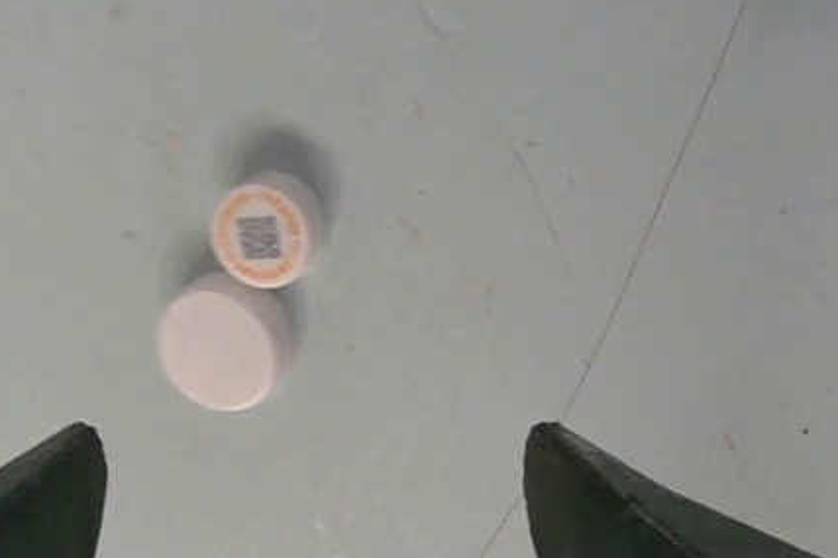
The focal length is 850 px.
Tell me how far the end effector's fingertips are from the white bottle cap at pixel (269, 221). [mm] Answer: 90
Question for the scene: gripper goes 30 millimeters ahead in its facing direction — is the small white cap at pixel (224, 325) still beyond it? Answer: yes
Align with the small white cap at pixel (224, 325): left or right? Answer: left
